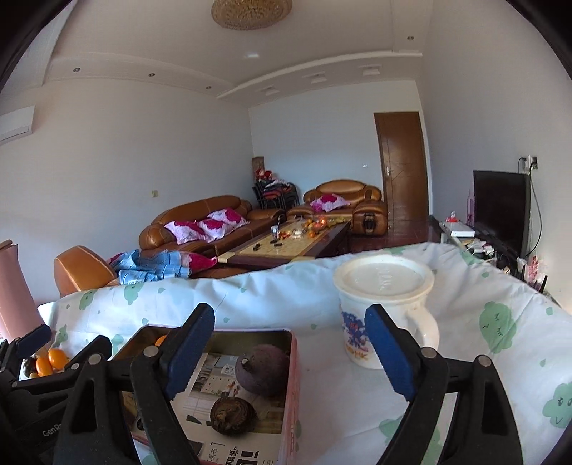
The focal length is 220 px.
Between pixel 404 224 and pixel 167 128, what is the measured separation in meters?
4.249

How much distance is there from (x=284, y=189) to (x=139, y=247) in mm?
2710

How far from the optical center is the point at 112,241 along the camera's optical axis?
1948mm

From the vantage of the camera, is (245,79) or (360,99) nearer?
(245,79)

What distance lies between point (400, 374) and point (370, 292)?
0.373ft

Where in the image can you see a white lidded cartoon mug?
(385, 303)

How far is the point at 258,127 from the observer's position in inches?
168.46

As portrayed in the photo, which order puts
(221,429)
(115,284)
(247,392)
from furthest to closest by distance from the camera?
1. (115,284)
2. (247,392)
3. (221,429)

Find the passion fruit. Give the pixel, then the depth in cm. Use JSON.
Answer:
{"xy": [263, 368], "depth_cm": 16.6}

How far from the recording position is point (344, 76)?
117.31 inches

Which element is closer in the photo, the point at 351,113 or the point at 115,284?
the point at 115,284

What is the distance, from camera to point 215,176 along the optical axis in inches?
138.43

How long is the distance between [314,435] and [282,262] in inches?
49.79

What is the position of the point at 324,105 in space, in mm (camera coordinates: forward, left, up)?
(3652, -698, 2769)

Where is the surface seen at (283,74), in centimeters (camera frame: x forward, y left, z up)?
(282.6, 8.8, 285.6)

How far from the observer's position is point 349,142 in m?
3.728

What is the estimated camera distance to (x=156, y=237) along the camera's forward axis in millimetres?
2198

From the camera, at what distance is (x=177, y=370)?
64 mm

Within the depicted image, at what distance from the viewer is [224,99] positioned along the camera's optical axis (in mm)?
3482
